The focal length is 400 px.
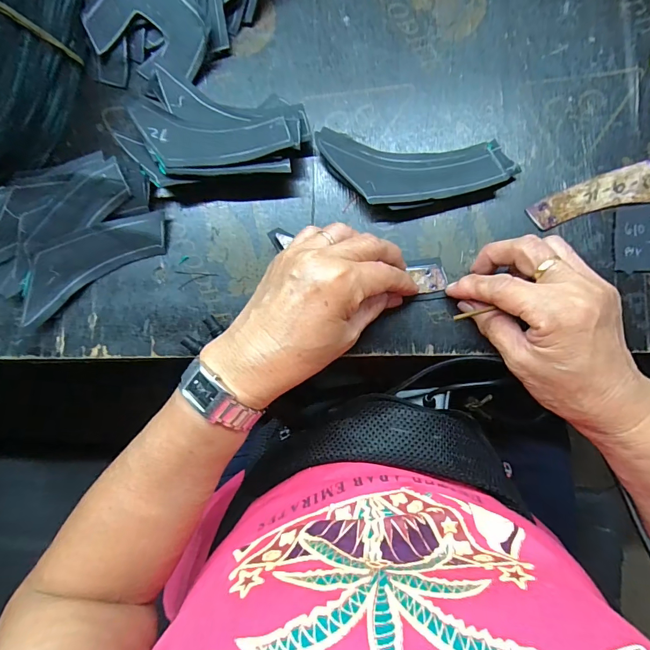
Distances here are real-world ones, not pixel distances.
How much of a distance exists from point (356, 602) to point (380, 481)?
97mm

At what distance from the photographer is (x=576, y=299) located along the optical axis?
0.739 feet

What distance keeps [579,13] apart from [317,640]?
1.445 ft

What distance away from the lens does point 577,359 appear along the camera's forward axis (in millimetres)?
227

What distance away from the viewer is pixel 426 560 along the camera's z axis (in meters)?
0.217

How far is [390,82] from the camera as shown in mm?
313

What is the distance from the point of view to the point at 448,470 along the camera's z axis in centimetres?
30.1

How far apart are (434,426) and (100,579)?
245mm

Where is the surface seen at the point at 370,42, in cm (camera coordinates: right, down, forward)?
(3.6, -22.5, 31.7)

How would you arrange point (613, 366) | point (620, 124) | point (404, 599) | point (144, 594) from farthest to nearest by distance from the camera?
point (620, 124) → point (144, 594) → point (613, 366) → point (404, 599)

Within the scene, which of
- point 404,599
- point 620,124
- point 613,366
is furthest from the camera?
point 620,124

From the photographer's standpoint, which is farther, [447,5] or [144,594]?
[447,5]

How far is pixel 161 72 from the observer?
31.2 centimetres

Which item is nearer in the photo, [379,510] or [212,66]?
[379,510]

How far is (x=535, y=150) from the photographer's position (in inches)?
11.79

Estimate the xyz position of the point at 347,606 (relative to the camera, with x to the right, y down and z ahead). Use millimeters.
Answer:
(10, 126, 178)

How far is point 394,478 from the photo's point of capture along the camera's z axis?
273mm

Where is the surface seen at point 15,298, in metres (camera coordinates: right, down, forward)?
(-0.245, -0.021, 0.314)

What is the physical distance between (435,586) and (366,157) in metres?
0.281

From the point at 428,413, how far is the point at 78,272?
0.988 feet

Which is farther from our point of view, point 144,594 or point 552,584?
point 144,594

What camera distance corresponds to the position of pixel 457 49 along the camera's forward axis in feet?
1.020

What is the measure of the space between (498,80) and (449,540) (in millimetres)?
328
